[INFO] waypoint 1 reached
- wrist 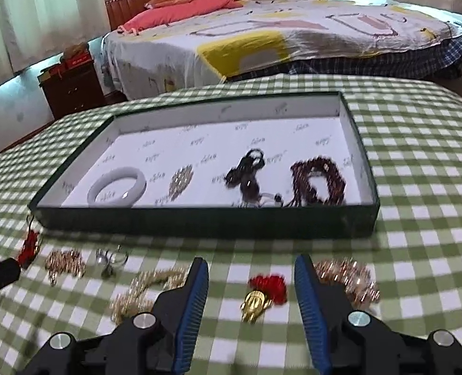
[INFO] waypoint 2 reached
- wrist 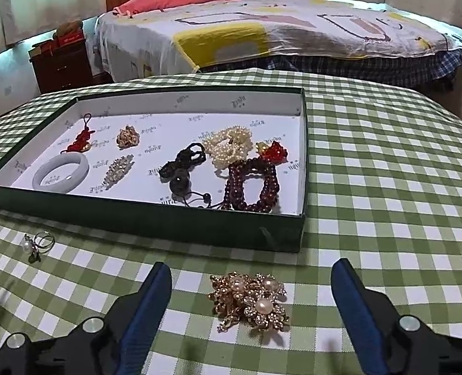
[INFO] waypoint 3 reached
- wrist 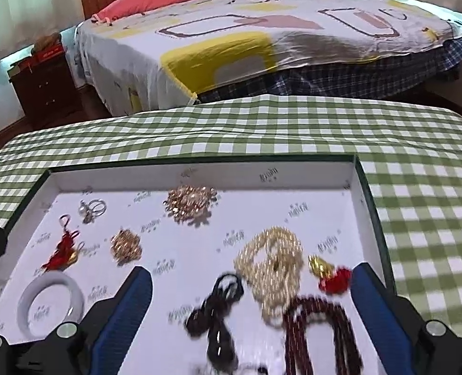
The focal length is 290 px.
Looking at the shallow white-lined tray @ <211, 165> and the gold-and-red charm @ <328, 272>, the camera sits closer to the gold-and-red charm.
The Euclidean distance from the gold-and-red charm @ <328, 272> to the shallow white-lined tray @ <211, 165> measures 0.135 m.
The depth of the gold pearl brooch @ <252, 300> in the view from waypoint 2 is 0.143 m.
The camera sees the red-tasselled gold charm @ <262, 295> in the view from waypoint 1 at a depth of 0.171 m.
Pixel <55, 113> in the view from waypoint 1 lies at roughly 1.898 m from the camera.
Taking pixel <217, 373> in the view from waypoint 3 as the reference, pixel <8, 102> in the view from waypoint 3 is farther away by 1.649 m.
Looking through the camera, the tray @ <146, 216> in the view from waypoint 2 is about 0.186 m away.
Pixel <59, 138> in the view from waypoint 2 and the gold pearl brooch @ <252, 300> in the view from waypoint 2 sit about 0.349 m from each other.
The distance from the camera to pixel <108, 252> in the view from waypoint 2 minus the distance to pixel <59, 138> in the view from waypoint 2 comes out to -0.155 m.
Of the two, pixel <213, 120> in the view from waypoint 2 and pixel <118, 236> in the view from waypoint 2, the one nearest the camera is pixel <118, 236> in the view from waypoint 2.
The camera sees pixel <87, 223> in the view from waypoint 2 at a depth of 0.212 m.
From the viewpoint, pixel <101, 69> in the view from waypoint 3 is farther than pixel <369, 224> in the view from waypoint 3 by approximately 0.805 m.
